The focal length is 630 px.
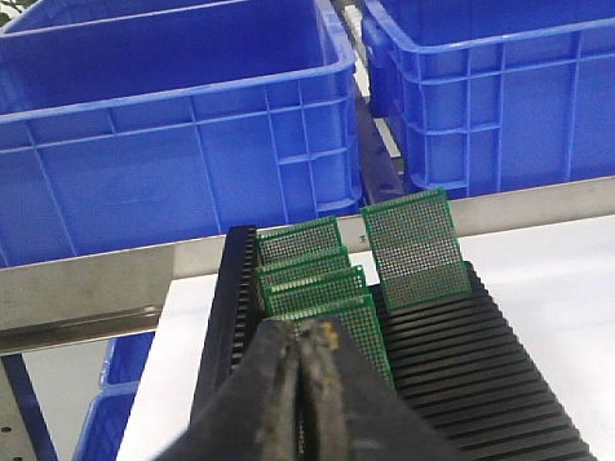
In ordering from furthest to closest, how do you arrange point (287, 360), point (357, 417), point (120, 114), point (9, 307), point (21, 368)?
point (21, 368) > point (9, 307) > point (120, 114) > point (287, 360) > point (357, 417)

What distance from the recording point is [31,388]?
0.834 meters

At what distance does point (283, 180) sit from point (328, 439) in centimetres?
49.1

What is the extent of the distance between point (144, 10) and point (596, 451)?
3.171 feet

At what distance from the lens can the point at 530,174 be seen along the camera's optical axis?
0.596 meters

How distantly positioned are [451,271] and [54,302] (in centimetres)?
38.4

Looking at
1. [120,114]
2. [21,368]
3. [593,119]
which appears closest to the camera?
[120,114]

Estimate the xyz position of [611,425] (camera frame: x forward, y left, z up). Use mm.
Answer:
(360, -169, -108)

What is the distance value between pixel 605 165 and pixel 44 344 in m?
0.567

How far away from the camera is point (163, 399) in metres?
0.433

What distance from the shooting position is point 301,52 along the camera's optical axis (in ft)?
2.659

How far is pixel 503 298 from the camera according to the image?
1.618 ft

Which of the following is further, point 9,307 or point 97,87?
point 97,87

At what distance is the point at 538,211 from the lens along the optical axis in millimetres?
601

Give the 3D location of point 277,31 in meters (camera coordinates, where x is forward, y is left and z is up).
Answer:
(0.797, 0.038, 0.252)

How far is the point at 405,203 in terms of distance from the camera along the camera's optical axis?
439 millimetres

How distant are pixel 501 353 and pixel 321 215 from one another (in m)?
0.254

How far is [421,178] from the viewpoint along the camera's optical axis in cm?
60.1

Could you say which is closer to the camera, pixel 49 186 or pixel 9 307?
pixel 49 186

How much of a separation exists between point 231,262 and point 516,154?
311 millimetres

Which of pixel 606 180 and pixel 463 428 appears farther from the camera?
pixel 606 180

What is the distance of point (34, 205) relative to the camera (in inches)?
22.29

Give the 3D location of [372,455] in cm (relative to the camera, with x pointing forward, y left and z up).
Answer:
(7.4, -0.7, -2.6)
